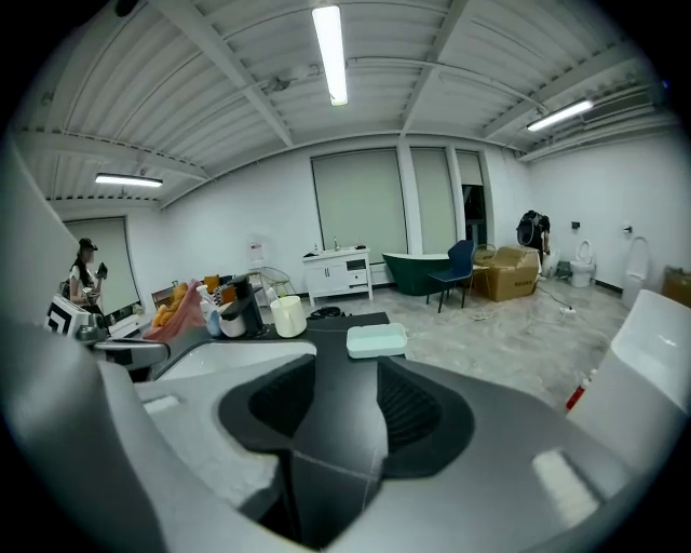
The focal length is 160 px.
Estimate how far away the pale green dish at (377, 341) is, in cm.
34.1
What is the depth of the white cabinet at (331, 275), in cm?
246.9
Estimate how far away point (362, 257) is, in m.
2.377
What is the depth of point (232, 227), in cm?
275.0
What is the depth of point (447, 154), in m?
2.452
